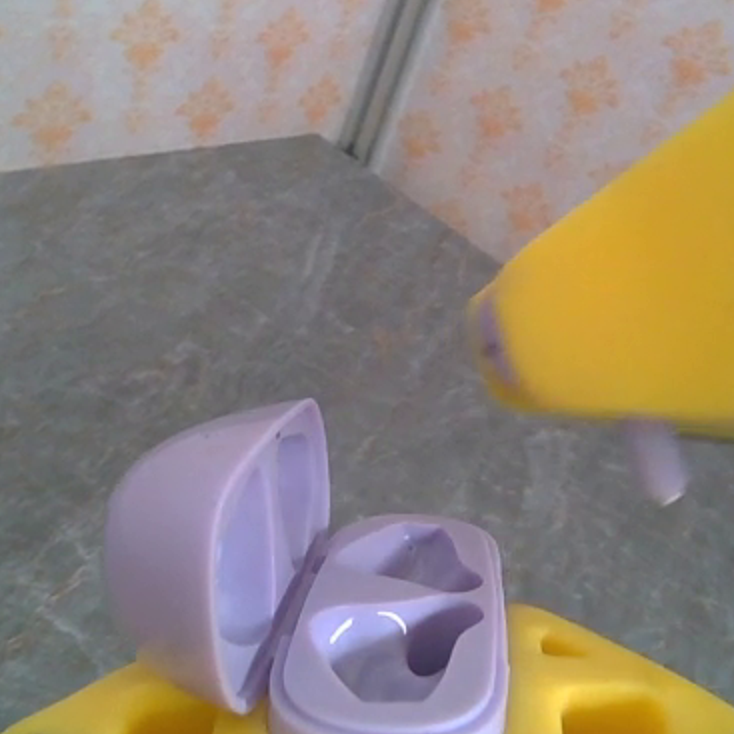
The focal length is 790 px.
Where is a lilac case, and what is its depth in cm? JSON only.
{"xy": [367, 633], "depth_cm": 7.2}
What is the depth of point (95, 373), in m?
0.44
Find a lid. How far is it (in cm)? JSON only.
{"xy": [221, 513], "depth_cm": 6.1}
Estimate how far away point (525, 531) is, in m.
0.46
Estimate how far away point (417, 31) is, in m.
0.76
